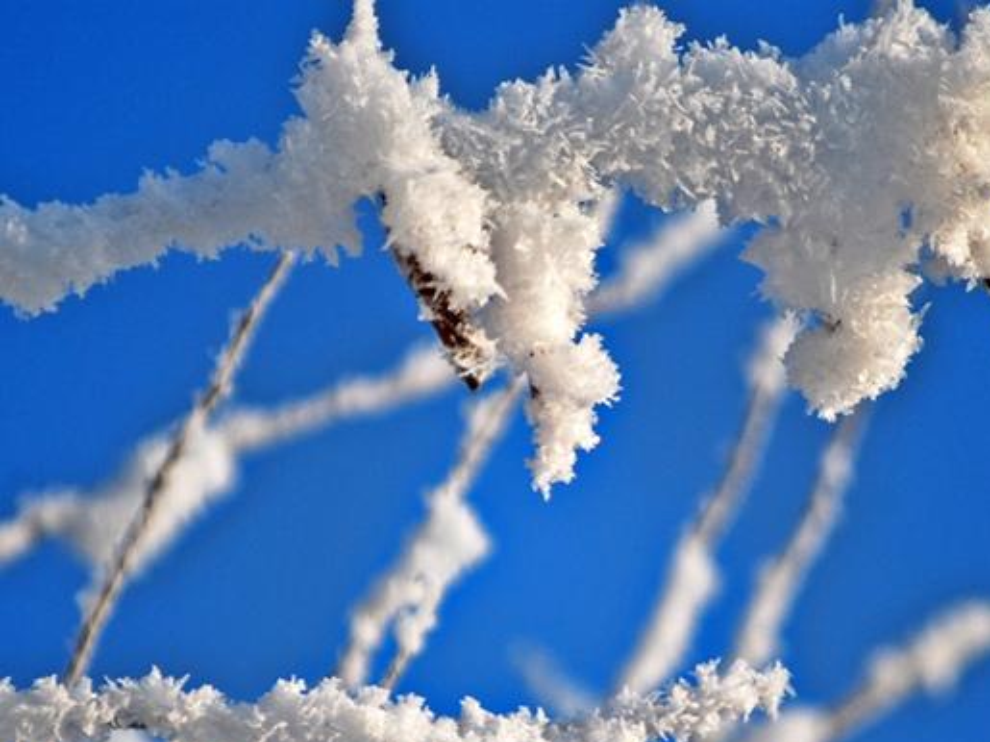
the dark branch segment @ (446, 318) distance from viewpoint: 224 mm
depth at the frost-coated stem @ (168, 468): 427 mm
